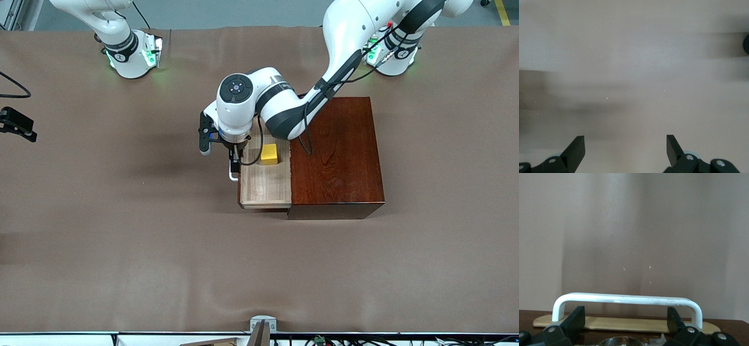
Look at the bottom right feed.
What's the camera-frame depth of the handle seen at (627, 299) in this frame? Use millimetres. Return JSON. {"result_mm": 151}
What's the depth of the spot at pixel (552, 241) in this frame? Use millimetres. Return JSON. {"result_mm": 297}
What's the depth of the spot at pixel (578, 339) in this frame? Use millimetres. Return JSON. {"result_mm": 142}
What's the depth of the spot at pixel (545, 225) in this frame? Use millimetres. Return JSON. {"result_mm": 296}
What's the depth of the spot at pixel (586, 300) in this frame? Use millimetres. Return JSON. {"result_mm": 154}
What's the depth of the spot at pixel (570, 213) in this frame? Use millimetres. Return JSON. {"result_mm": 295}
